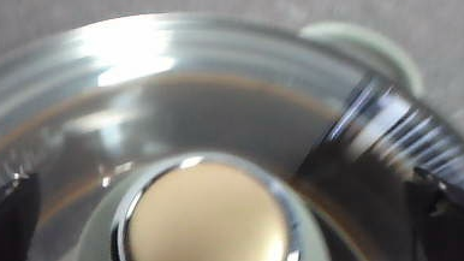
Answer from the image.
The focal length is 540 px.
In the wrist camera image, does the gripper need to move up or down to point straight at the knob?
down
